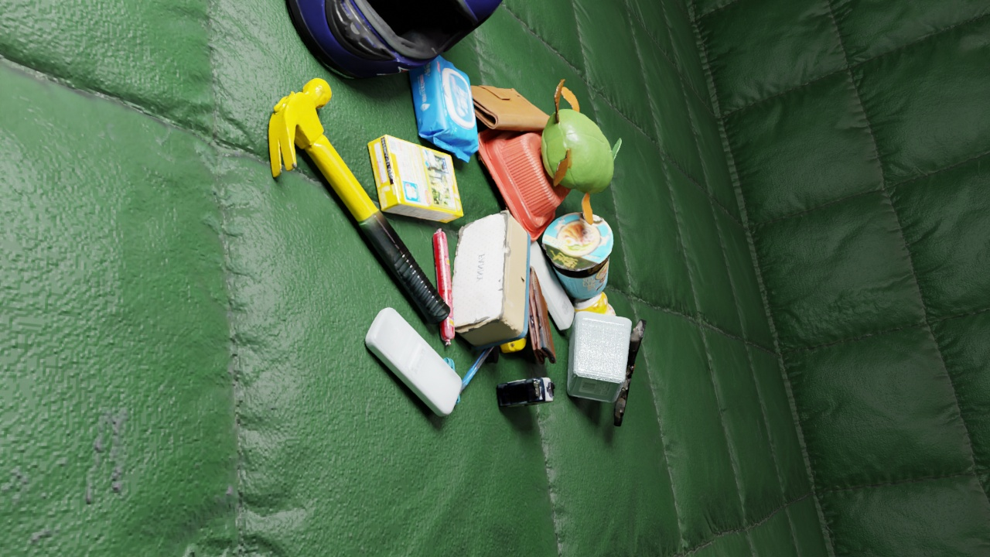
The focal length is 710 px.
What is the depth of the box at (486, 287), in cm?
91.3
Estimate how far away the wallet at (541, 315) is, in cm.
101.5
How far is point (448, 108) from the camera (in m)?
0.949
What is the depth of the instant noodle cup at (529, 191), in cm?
112.0
